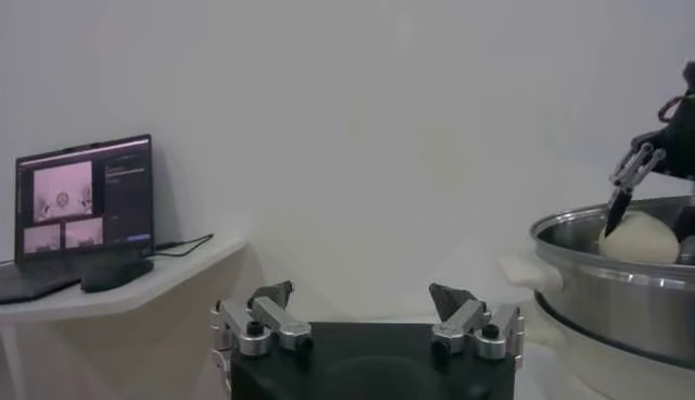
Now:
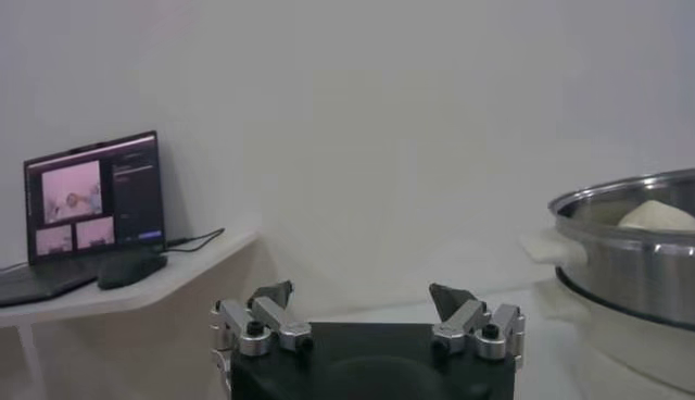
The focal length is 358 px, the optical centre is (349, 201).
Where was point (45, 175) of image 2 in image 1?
[36, 173]
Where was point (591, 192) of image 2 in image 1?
[572, 216]
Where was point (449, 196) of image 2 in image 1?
[438, 211]
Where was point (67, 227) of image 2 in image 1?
[56, 226]
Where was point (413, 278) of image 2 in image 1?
[400, 291]
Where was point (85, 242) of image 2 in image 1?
[73, 242]
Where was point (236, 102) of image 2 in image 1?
[231, 109]
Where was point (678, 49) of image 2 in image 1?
[665, 77]
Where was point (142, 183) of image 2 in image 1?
[134, 185]
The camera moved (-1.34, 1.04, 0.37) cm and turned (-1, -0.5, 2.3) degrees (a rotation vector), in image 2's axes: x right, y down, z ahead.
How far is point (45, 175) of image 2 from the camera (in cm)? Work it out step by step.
In image 1: (36, 173)
Lens distortion: small
Without the rotation = (36, 173) rotated by (1, 0.5, -2.3) degrees = (40, 179)
Shift in x = 40 - 45 = -5 px, too small to triangulate
Depth ≈ 84.8 cm
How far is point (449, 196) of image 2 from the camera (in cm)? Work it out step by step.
In image 1: (438, 211)
Lens distortion: small
Without the rotation = (438, 211) rotated by (1, 0.5, -2.3) degrees = (442, 201)
Shift in x = 442 - 449 = -7 px, too small to triangulate
Depth ≈ 71.8 cm
